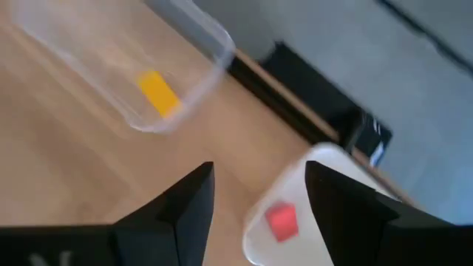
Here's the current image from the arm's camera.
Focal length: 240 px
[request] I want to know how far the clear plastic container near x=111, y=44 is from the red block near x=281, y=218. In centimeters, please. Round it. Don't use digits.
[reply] thirty-two centimetres
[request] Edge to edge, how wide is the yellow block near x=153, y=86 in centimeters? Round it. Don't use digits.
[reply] three centimetres
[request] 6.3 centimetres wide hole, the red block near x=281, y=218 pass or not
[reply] yes
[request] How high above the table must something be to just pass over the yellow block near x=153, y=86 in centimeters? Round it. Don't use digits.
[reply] two centimetres
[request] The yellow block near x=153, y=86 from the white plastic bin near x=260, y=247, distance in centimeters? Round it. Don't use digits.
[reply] twenty-four centimetres
